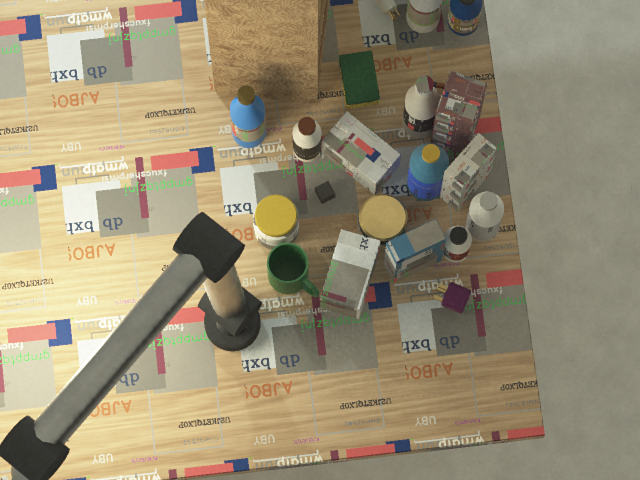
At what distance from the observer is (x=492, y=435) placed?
4624 mm

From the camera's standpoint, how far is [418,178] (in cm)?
459.5

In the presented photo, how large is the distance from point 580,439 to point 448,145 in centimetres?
89.4

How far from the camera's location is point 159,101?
476.2cm

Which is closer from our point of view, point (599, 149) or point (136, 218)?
point (136, 218)

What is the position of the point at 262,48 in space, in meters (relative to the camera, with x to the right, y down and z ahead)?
(-0.095, -0.318, 4.480)

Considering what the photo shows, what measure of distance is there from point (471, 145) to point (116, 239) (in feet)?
2.12

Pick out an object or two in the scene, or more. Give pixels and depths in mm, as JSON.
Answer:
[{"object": "sponge", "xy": [359, 79], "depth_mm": 4741}, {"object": "box", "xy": [350, 274], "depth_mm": 4610}]

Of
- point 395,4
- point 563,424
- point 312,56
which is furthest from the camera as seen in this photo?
point 563,424

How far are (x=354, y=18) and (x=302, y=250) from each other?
465 millimetres

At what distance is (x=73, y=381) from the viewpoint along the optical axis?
4003mm

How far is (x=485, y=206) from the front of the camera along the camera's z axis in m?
4.54

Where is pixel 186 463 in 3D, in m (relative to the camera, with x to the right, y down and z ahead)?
(-0.228, 0.382, 4.611)

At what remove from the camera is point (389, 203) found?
15.367 ft

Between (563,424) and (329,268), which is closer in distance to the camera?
(329,268)

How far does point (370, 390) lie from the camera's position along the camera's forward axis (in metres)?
4.64

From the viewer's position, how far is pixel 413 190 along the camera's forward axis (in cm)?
468.9

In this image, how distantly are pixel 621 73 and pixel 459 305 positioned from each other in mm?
1065
